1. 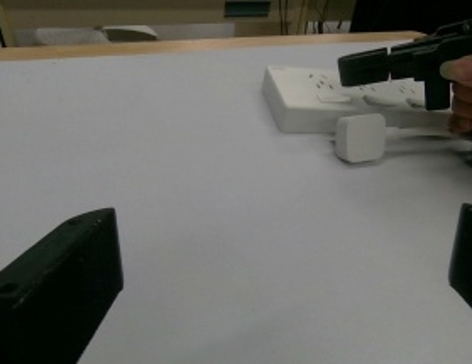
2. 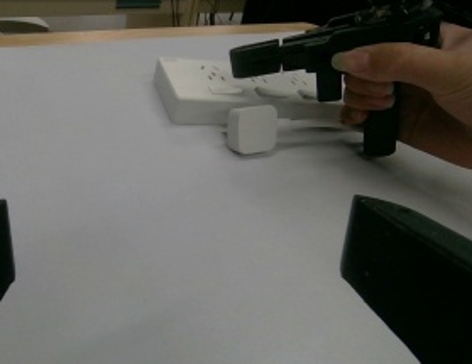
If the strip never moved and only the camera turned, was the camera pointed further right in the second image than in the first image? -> yes
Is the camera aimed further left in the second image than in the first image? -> no
